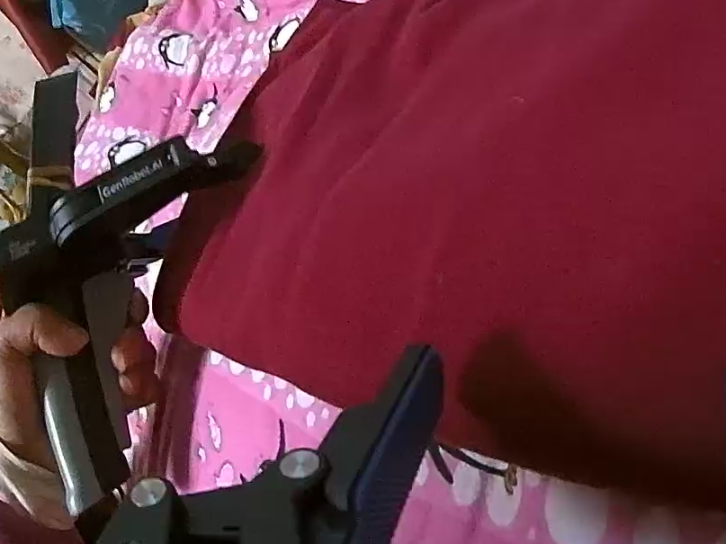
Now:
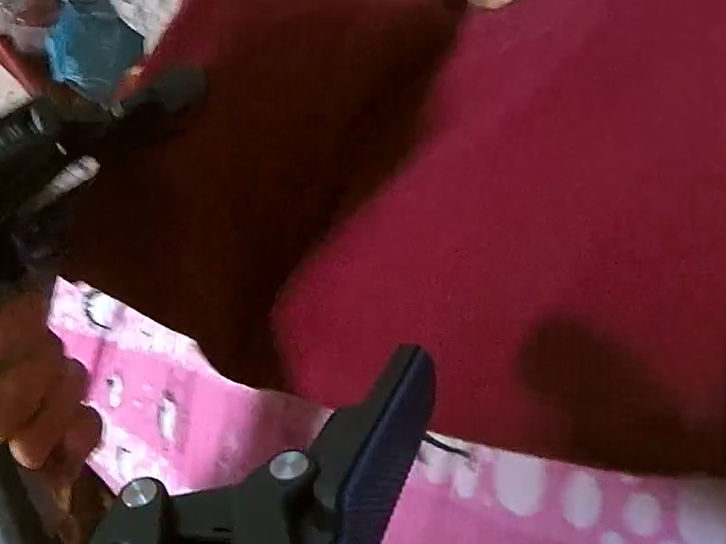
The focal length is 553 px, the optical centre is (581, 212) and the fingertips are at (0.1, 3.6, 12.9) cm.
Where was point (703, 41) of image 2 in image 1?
out of view
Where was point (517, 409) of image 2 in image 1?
[561, 425]
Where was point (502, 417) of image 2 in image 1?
[544, 434]
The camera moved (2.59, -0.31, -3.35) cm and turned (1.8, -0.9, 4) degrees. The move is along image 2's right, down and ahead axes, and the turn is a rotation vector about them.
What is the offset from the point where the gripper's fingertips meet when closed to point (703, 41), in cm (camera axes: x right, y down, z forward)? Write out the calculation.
Same point in image 1: out of view, so can't triangulate
Estimated depth ≈ 17.8 cm
Right of the camera ≈ 4.1 cm
Down from the camera ≈ -5.8 cm
Offset = (right, down, depth) - fingertips = (4.1, -5.8, 17.8) - (0.1, 3.6, 12.9) = (4.0, -9.4, 4.9) cm
Would closing now pinch that exact spot? no
